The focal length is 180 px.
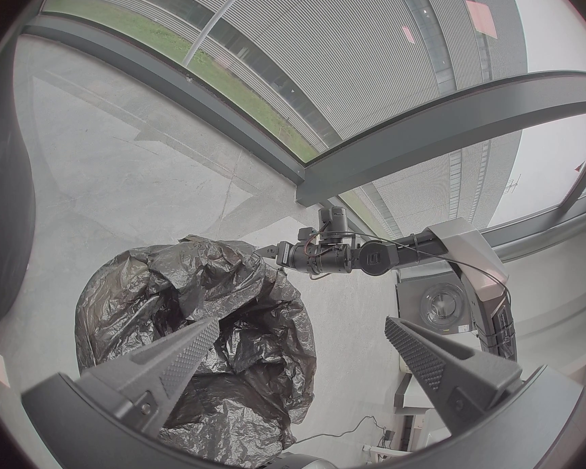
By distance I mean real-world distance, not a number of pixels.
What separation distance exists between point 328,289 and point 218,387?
0.56 metres

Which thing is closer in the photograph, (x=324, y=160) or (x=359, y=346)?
(x=324, y=160)

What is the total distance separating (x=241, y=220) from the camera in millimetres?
444

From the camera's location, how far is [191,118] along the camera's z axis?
1.231 ft

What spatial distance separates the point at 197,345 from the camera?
2.70 inches

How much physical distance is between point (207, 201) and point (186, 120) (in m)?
0.23

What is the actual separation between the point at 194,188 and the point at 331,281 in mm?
582

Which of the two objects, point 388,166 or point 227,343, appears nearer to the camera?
point 227,343

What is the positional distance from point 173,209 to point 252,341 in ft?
0.96

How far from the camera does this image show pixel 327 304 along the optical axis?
638mm

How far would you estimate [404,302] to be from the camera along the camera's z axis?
1539 millimetres

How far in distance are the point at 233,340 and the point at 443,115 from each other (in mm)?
716

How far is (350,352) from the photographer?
69.5cm

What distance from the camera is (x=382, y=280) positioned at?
127.6cm

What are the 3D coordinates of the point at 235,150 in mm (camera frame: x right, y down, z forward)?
(-169, -244, 475)

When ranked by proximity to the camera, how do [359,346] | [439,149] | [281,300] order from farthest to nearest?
[359,346]
[439,149]
[281,300]

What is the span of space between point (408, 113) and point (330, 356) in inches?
34.84

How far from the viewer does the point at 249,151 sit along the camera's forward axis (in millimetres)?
514

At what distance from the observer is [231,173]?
17.65 inches

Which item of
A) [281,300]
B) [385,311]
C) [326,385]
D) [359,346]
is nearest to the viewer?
[281,300]

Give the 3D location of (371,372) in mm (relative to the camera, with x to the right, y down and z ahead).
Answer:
(467, 834, 838)

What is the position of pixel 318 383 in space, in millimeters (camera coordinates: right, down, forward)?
(85, 526, 501)
